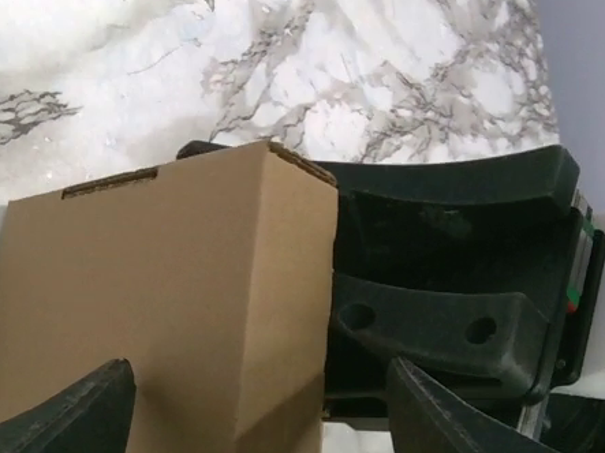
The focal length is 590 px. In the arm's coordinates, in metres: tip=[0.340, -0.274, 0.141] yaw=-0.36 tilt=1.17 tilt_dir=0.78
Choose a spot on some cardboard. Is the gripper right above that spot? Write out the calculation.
Cardboard: at (163, 262)
Where the gripper would land: (45, 371)
Offset right in the picture ≈ -0.015 m, ignoring height (the point only appears right of the landing spot because of the viewpoint)
Offset up in the picture ≈ 0.029 m
Picture right, in the arm's axes = (cos(yaw), sin(yaw)) = (cos(-0.36), sin(-0.36)) = (0.936, -0.352)
Picture up, in the arm's axes = (-sin(yaw), cos(yaw)) = (0.352, 0.936)
Move = offset right · picture right + offset up · picture up = -0.015 · (0.936, -0.352) + 0.029 · (0.352, 0.936) = (-0.004, 0.032) m
Target = tip + move = (0.340, -0.274) + (-0.004, 0.032) = (0.336, -0.242) m
Length of the move = √((-0.004)² + 0.032²) = 0.032 m
Lined up (within 0.02 m)? 0.032 ≥ 0.02, so no
